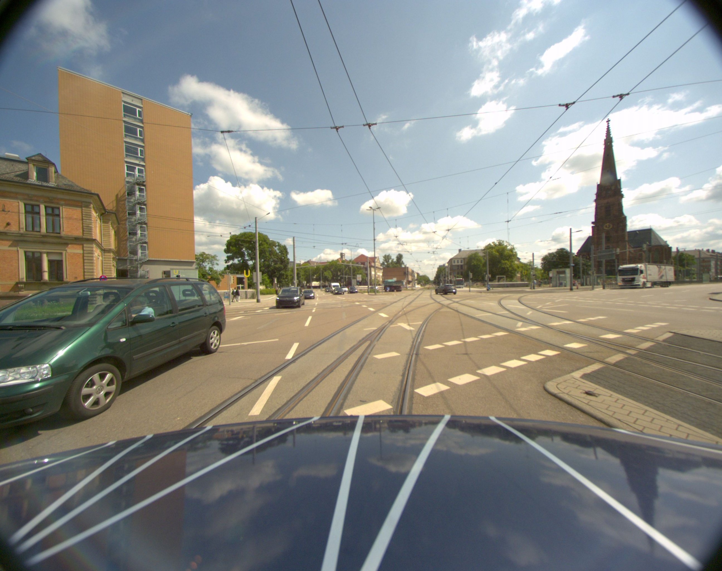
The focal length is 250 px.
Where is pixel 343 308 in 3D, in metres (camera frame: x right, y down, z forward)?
(-1.39, 1.47, 18.92)

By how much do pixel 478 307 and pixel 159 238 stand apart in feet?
190

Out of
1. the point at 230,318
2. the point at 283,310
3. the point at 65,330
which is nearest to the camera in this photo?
the point at 65,330

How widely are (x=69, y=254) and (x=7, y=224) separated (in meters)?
4.04

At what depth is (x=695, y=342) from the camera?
6.64 m

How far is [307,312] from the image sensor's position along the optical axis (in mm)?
16108

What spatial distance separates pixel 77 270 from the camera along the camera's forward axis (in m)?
23.5

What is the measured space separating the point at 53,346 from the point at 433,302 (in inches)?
891

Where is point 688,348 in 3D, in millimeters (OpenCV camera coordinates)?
(7986, 1475, 6201)

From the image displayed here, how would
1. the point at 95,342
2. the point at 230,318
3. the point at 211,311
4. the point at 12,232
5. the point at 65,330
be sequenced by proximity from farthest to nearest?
the point at 12,232 > the point at 230,318 > the point at 211,311 > the point at 65,330 > the point at 95,342

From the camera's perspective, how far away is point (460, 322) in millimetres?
11355

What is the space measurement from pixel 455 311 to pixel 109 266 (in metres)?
38.4

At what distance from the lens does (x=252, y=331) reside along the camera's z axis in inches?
375

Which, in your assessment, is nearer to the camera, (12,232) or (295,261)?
(12,232)

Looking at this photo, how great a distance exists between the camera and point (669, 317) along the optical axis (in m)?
11.6

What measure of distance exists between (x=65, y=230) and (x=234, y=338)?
27988mm

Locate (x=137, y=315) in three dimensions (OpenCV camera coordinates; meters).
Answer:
(-3.86, 0.47, 4.35)

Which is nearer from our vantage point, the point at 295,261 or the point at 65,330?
the point at 65,330

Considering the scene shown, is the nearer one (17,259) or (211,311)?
(211,311)

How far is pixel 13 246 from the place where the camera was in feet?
69.4

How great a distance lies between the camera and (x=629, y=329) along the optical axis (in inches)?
349

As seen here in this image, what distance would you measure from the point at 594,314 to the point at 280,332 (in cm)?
1527

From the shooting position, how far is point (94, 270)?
2420 centimetres
